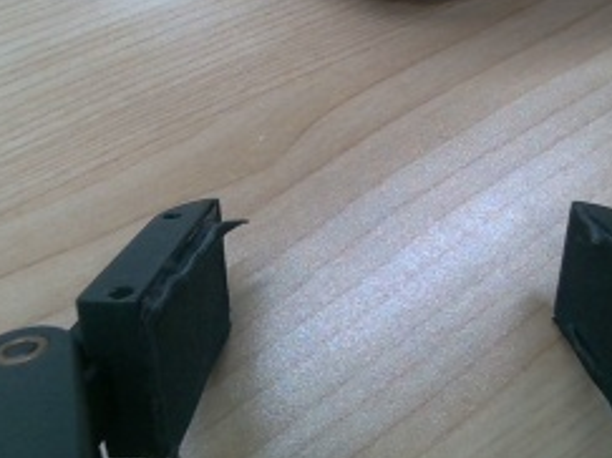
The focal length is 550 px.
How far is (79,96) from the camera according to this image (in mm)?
136

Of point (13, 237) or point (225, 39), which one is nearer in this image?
point (13, 237)

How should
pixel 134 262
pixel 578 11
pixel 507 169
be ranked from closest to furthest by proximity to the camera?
pixel 134 262, pixel 507 169, pixel 578 11

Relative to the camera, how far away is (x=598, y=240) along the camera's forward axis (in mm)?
76

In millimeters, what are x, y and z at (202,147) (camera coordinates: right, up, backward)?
(-23, 18, -126)

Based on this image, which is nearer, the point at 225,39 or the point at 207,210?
the point at 207,210

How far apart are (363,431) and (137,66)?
0.333 ft

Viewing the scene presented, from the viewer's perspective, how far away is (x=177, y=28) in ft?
0.47

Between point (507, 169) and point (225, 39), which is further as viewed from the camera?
point (225, 39)

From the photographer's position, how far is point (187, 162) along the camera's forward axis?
4.91 inches

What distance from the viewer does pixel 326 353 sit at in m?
0.10

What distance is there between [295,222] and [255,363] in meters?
0.03

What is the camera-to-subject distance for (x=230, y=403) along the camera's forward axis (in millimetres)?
99

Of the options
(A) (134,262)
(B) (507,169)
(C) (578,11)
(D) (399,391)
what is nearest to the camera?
(A) (134,262)

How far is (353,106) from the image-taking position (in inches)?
5.09

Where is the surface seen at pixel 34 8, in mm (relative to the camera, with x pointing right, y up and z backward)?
(-70, 57, -151)

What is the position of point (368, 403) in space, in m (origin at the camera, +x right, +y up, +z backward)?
(0.011, -0.032, -0.097)

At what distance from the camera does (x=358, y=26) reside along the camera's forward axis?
0.14 meters

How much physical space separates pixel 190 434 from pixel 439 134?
8.2cm

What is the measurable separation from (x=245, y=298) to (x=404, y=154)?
0.155 ft

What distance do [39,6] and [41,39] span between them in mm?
12

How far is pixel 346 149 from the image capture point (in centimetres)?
12.4
